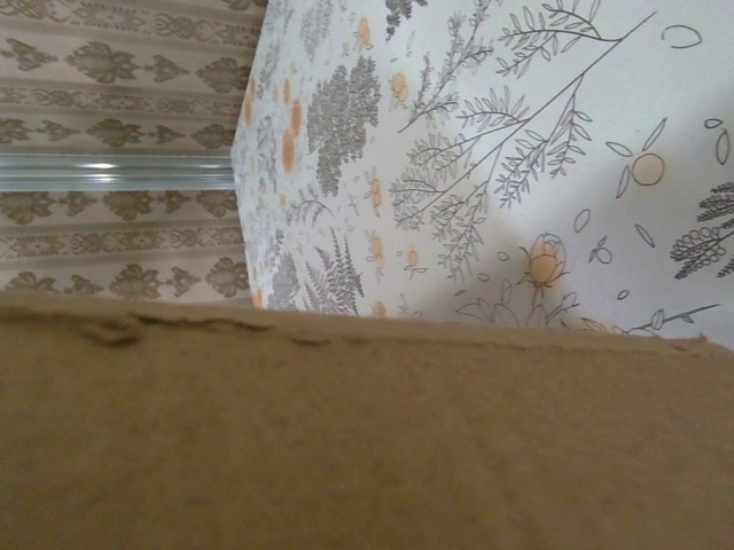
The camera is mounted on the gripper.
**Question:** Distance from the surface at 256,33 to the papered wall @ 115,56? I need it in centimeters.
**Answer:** 16.0

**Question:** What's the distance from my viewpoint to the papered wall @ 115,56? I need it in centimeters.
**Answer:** 49.9

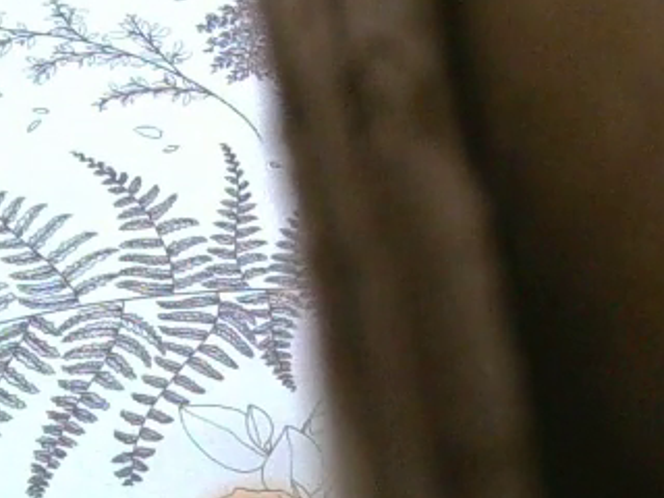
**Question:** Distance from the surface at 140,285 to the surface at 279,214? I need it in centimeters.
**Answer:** 4.3

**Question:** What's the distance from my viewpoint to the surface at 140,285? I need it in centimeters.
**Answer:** 22.3

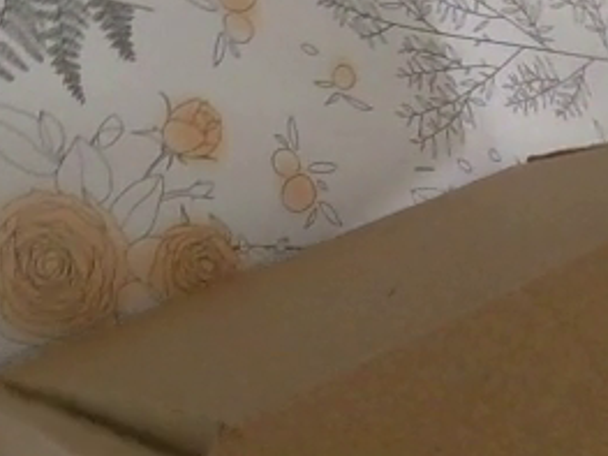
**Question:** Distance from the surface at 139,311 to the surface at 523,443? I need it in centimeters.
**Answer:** 16.5

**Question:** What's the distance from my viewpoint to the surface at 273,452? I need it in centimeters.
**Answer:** 10.2

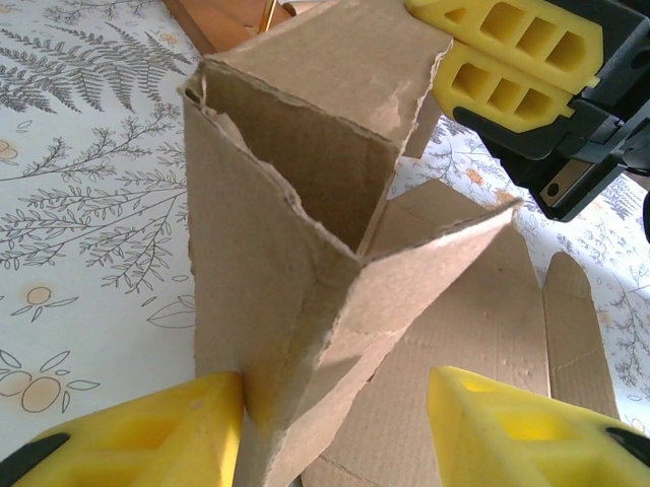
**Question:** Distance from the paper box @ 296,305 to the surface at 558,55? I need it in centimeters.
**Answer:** 12.8

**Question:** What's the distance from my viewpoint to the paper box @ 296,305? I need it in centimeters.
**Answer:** 5.9

